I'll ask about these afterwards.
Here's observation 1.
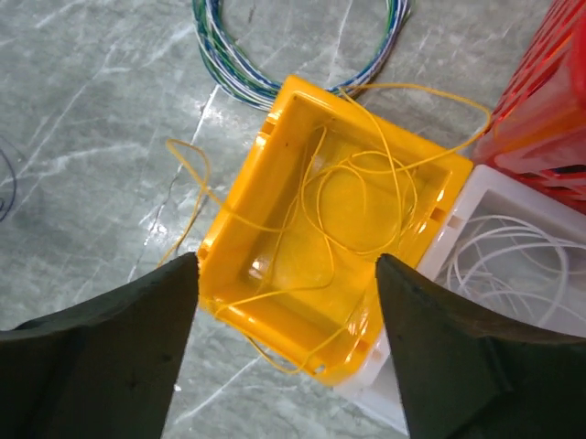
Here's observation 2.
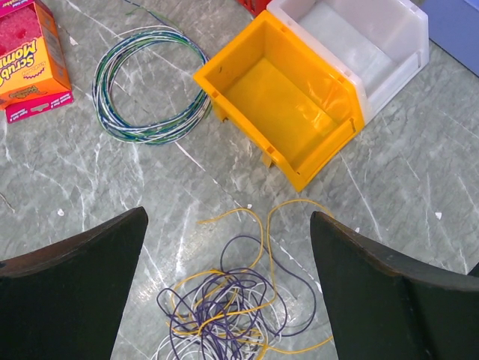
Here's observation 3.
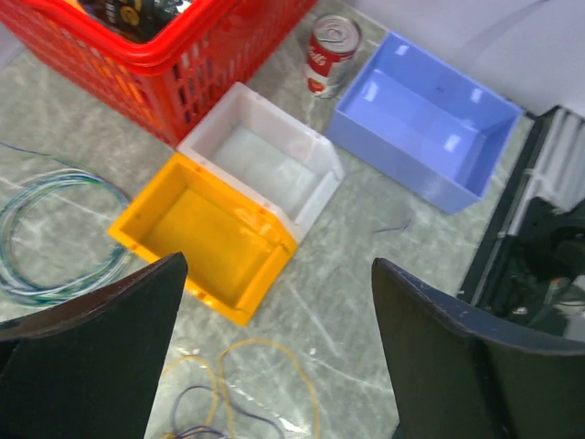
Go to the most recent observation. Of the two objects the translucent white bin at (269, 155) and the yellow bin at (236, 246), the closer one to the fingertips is the yellow bin.
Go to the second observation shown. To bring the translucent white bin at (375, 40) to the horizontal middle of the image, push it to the left.
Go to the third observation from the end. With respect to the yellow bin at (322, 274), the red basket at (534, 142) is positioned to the right in the frame.
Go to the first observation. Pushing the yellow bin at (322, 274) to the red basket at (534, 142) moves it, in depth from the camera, closer
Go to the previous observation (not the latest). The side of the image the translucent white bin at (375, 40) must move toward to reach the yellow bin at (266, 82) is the left.
